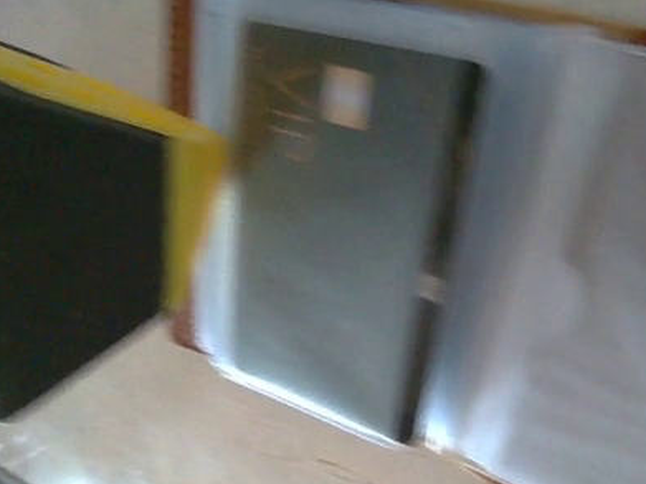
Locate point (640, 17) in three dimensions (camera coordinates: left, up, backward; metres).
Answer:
(-0.056, 0.039, -0.115)

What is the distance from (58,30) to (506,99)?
0.124 meters

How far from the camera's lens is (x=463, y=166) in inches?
4.94

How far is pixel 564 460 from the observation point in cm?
13.7

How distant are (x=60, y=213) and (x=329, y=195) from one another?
0.183 feet

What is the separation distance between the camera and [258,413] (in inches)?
7.61

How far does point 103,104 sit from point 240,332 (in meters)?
0.069

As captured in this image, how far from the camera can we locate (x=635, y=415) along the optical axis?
0.127 meters

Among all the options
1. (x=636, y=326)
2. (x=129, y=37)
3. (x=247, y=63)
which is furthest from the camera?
(x=129, y=37)

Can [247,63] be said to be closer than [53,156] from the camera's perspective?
No

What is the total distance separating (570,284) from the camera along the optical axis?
125mm

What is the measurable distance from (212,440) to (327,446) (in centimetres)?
4.4

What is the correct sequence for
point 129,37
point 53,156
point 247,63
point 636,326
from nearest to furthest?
1. point 53,156
2. point 636,326
3. point 247,63
4. point 129,37

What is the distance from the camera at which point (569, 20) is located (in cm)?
12.0

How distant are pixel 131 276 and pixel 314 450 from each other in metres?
0.092

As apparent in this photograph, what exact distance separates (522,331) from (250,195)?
0.067 metres

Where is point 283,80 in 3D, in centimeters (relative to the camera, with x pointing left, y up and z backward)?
(0.8, 3.3, -13.8)

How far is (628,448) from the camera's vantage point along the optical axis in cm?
12.9

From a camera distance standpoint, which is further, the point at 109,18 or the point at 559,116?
the point at 109,18

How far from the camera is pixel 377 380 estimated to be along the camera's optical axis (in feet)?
0.488

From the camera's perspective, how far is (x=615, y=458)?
0.430 feet

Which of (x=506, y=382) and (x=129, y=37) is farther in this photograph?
(x=129, y=37)

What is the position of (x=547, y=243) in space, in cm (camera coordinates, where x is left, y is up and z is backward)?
(-4.4, 0.0, -12.4)
